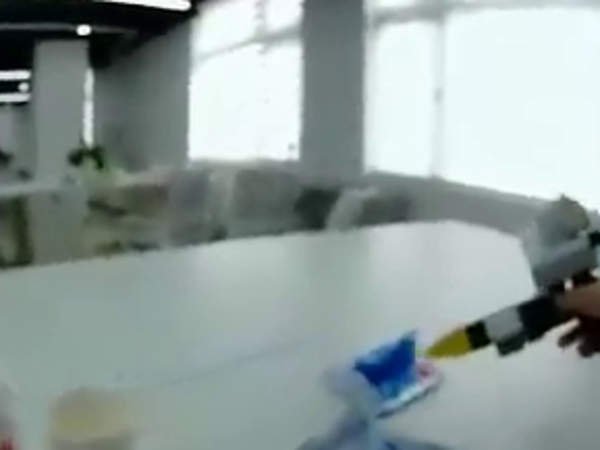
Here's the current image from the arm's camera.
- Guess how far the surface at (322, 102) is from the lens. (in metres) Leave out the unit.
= 3.30
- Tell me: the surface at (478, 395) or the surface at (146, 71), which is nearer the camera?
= surface at (478, 395)
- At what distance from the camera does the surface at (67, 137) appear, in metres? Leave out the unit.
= 5.04
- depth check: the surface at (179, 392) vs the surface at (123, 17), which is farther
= surface at (123, 17)
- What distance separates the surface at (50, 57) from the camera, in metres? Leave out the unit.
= 4.73
